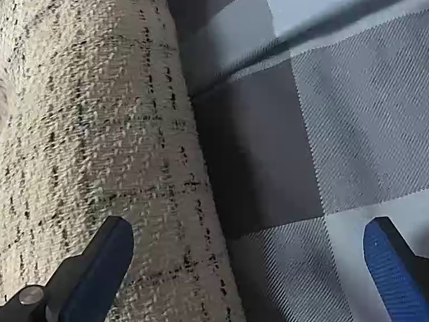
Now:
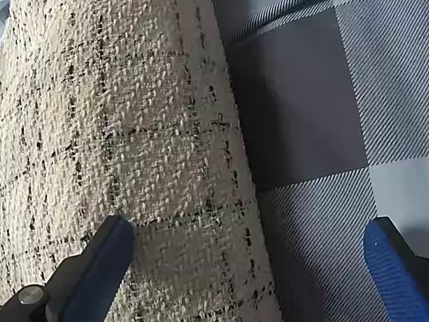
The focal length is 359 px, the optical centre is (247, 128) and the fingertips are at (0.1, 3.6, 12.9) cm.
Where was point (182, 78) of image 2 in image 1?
[157, 142]
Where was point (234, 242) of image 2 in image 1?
[211, 293]
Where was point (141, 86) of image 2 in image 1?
[120, 152]
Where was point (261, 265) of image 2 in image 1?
[236, 311]
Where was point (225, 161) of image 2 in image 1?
[198, 219]
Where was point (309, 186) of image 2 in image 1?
[273, 233]
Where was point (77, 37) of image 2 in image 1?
[56, 102]
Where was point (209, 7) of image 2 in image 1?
[178, 67]
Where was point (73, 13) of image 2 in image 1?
[51, 77]
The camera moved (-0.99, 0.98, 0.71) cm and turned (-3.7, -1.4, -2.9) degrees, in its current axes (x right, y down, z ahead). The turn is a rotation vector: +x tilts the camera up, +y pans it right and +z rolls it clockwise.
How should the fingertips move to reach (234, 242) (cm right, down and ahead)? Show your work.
Match in image 1: (211, 293)
Lens distortion: too large to triangulate
Estimated depth ≈ 11.2 cm
Right of the camera = (x - centre x) * depth / focal length = (234 - 247) * 11.2 / 359 = -0.4 cm
Down from the camera = (y - centre y) * depth / focal length = (242 - 128) * 11.2 / 359 = 3.6 cm
From the fingertips = (right, down, depth) - fingertips = (-0.4, 3.6, 11.2) - (0.1, 3.6, 12.9) = (-0.5, 0.0, -1.7) cm
If I closed now, would that point be between the fingertips? yes
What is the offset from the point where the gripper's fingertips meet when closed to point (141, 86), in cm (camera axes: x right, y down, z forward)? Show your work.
Match in image 1: (120, 152)
Lens distortion: too large to triangulate
Estimated depth ≈ 11.9 cm
Right of the camera = (x - centre x) * depth / focal length = (141 - 247) * 11.9 / 359 = -3.5 cm
Down from the camera = (y - centre y) * depth / focal length = (86 - 128) * 11.9 / 359 = -1.4 cm
From the fingertips = (right, down, depth) - fingertips = (-3.5, -1.4, 11.9) - (0.1, 3.6, 12.9) = (-3.6, -5.0, -1.0) cm
If I closed now, would that point be between the fingertips? no
